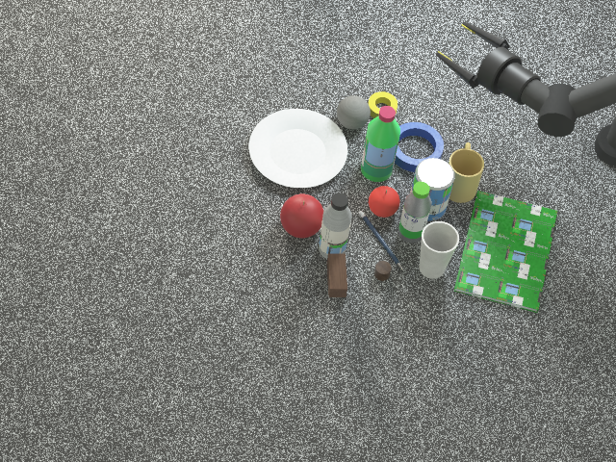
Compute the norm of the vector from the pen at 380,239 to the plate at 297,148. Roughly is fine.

The vector from the pen at 380,239 to the plate at 297,148 has a length of 26 cm.

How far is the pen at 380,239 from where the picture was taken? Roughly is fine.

The camera sees the pen at 380,239 at a depth of 252 cm.

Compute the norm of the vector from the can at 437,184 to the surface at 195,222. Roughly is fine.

The vector from the can at 437,184 to the surface at 195,222 has a length of 46 cm.

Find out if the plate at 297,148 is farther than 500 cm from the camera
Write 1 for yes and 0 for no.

0

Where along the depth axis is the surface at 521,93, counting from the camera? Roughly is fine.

From where the picture was taken, the surface at 521,93 is about 243 cm away.

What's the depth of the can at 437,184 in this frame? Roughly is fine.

From the lens, the can at 437,184 is about 247 cm away.

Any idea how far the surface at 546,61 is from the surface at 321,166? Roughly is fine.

Measured point to point, the surface at 546,61 and the surface at 321,166 are 56 cm apart.

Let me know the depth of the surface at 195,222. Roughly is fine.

The z-distance from the camera to the surface at 195,222 is 252 cm.

